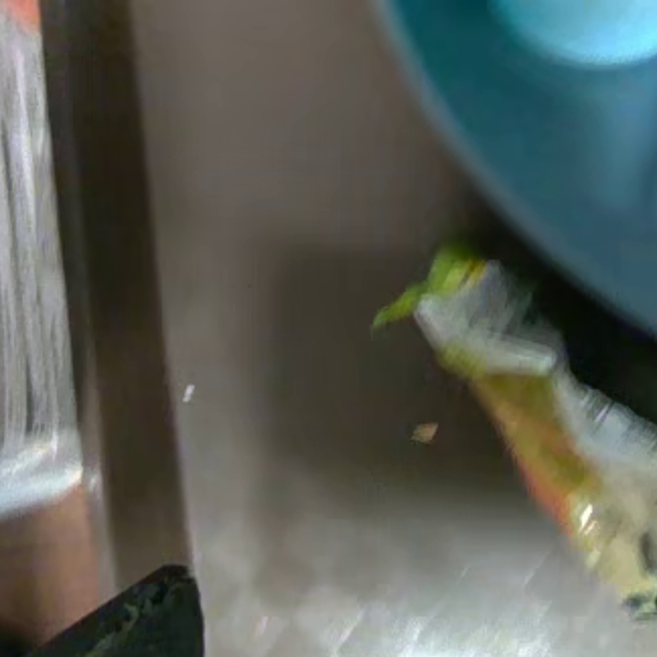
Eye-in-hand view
OK, so which way does the light blue cup at (591, 31) need to be slid to line up with the gripper, left or right in this view?
Answer:
left
Image-space vertical direction needed to move the blue plate at (635, 159) onto the light blue cup at (591, 31): up or down?
Answer:
up
Can you say whether the blue plate at (635, 159) must move left to come in line with the gripper, which is not moving?
Answer:
yes
